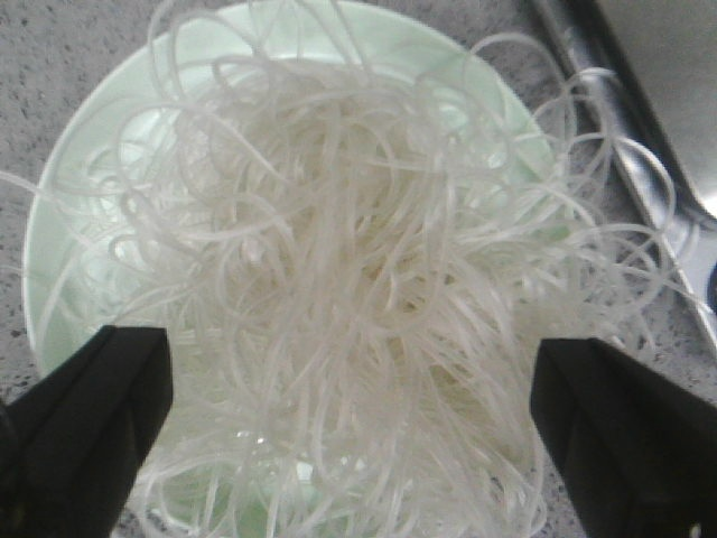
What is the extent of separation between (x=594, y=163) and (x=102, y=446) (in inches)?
7.27

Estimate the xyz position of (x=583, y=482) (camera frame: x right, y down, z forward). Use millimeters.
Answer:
(34, 36, 84)

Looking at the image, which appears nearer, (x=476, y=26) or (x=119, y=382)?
(x=119, y=382)

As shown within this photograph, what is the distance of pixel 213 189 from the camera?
0.629ft

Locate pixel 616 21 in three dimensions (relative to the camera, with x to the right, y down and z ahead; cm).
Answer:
(9.1, -7.8, 19.5)

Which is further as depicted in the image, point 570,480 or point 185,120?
point 185,120

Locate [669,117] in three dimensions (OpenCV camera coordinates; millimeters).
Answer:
(108, -44, 192)

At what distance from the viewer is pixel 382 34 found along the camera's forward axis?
0.197 meters

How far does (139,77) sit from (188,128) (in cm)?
2.3

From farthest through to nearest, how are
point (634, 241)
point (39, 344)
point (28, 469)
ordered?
point (634, 241), point (39, 344), point (28, 469)

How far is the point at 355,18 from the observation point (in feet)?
0.651

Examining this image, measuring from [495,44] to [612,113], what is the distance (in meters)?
0.049

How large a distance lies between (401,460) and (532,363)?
2.14 inches

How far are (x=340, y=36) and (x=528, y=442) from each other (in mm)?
153

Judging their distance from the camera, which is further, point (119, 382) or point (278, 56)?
point (278, 56)

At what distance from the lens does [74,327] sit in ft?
0.616

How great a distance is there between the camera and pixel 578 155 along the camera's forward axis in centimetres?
20.5

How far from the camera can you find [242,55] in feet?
0.642

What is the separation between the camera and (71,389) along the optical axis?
8.3cm

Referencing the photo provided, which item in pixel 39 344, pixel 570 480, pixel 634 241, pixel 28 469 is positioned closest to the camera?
pixel 28 469

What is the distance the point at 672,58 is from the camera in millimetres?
193

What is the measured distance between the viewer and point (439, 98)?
0.653ft

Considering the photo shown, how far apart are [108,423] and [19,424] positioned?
0.011 m
